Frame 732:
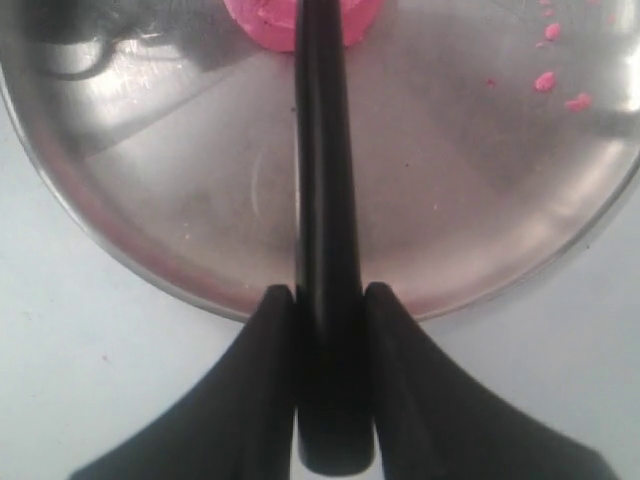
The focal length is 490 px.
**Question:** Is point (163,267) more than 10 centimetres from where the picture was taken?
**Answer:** yep

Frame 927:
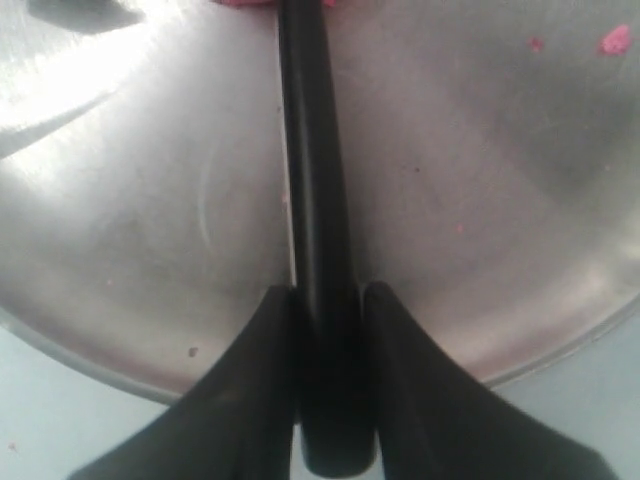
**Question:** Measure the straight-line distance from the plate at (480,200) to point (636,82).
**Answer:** Around 5.1 centimetres, point to point.

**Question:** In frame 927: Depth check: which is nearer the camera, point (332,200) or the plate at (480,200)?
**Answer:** Point (332,200) is nearer.

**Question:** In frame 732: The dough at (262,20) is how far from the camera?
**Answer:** The depth is 20.3 centimetres.

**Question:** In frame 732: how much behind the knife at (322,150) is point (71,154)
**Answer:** Depth difference is 8.0 centimetres.

